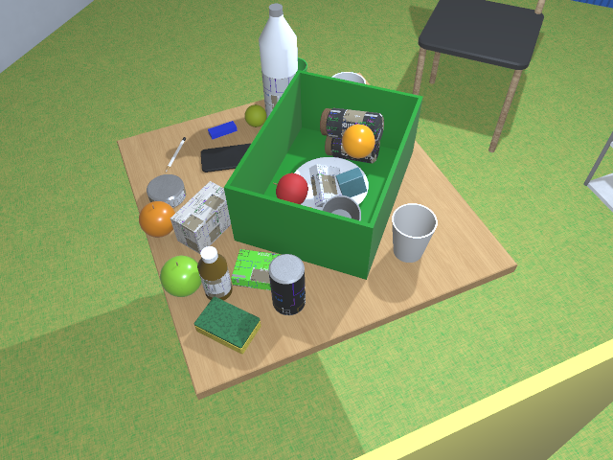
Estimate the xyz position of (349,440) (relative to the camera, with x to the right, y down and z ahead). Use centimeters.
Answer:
(13.0, 64.2, 166.6)

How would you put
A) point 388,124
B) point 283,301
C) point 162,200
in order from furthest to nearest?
point 388,124
point 162,200
point 283,301

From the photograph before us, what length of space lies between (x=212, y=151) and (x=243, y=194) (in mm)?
347

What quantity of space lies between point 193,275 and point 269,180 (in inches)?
12.93

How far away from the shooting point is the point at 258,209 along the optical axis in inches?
42.15

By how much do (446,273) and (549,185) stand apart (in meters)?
1.416

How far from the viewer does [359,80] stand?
1.387 m

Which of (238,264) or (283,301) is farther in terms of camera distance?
(238,264)

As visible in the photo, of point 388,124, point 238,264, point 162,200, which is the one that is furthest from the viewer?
point 388,124

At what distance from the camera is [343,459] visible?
5.353 feet

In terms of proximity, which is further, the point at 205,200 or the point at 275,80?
the point at 275,80

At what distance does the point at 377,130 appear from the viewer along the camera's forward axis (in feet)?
3.951

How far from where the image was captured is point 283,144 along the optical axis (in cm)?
131.0

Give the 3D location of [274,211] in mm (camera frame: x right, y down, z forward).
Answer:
(-62, -36, 1056)

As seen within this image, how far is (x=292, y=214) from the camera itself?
1.042 meters

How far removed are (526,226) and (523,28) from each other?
81.0cm

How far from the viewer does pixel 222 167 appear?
1319 millimetres

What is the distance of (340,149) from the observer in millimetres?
1281

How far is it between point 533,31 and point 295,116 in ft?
4.562

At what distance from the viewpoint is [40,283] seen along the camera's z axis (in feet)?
6.698

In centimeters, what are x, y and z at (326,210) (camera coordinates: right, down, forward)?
(4.1, -4.1, 114.9)

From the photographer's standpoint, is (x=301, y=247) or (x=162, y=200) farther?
(x=162, y=200)

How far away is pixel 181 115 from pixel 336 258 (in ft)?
5.813
